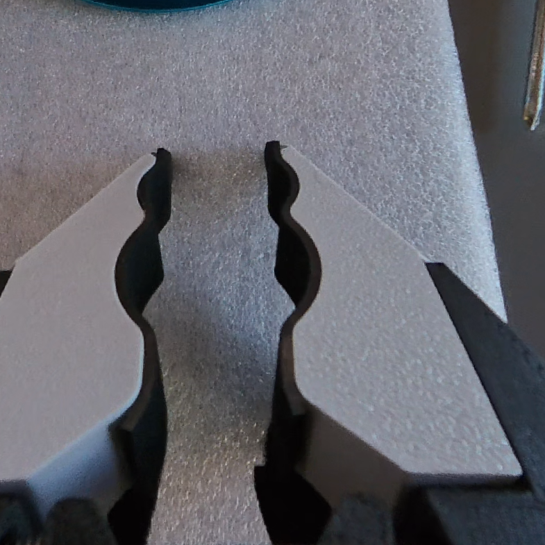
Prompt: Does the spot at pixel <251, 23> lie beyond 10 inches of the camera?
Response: no

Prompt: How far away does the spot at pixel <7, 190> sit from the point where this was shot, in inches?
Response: 5.6 inches

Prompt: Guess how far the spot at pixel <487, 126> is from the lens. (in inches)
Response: 6.4 inches

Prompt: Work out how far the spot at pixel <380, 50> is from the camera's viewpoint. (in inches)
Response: 6.3 inches

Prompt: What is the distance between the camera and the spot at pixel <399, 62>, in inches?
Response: 6.3 inches

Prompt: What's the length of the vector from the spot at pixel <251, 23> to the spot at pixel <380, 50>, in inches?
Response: 1.5 inches

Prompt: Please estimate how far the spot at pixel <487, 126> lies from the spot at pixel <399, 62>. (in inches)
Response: 1.2 inches

